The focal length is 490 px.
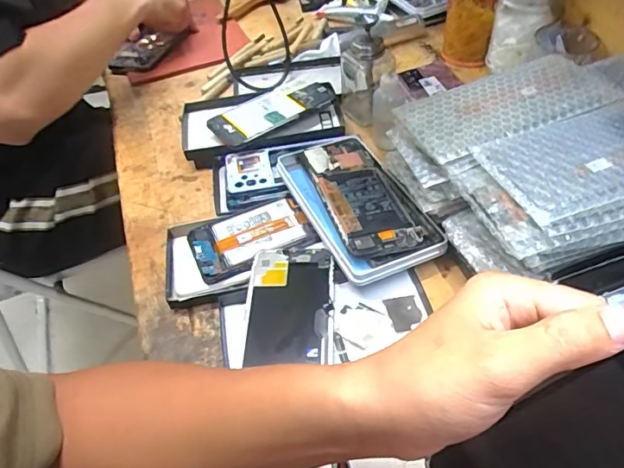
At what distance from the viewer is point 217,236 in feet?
1.568

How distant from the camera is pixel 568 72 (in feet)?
1.407

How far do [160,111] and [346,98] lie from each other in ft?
0.814

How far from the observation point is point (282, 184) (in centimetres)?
52.0

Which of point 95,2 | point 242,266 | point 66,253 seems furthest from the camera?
point 66,253

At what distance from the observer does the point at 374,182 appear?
1.606 ft

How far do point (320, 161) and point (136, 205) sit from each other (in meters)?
0.209

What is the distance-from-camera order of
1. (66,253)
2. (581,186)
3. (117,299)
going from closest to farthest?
(581,186) → (66,253) → (117,299)

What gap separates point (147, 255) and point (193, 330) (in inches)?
4.21

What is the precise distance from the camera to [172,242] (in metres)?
0.501

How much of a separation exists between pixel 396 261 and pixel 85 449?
0.885 feet

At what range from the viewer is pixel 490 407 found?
198mm

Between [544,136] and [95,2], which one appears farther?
[95,2]

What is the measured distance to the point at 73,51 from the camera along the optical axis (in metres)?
0.538

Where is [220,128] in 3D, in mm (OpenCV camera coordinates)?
(-104, -121, 570)

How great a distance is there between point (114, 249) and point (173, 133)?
32.5cm

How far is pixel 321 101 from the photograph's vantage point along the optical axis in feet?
1.960

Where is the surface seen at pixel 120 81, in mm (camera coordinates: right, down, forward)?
(-272, -216, 714)

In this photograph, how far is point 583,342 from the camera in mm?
189

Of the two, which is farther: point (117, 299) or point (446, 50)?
point (117, 299)

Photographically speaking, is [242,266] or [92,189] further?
[92,189]

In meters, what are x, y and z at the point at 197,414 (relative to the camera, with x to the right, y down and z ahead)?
(-0.066, 0.105, 0.283)

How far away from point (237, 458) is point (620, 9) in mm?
571
